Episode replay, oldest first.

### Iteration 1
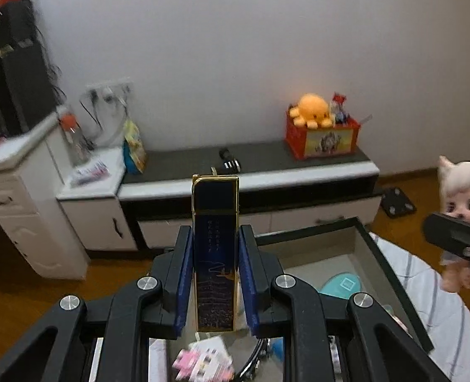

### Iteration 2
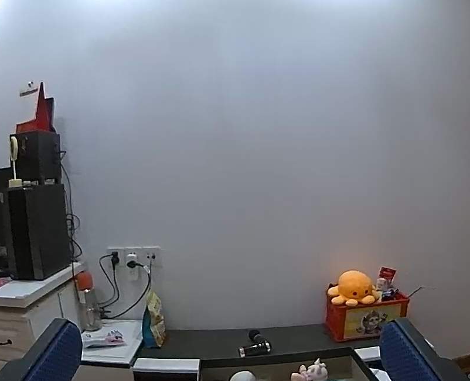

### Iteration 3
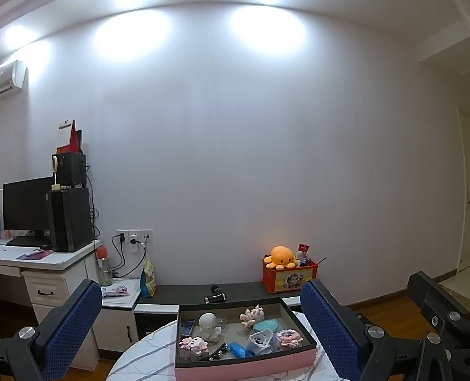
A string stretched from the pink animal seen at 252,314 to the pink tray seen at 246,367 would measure 19.3 centimetres.
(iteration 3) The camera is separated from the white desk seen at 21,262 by 84.1 centimetres.
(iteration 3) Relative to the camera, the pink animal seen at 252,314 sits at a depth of 54.4 centimetres.
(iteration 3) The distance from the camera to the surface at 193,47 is 148.6 centimetres.
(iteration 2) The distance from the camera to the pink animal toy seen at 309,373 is 53.5 centimetres.
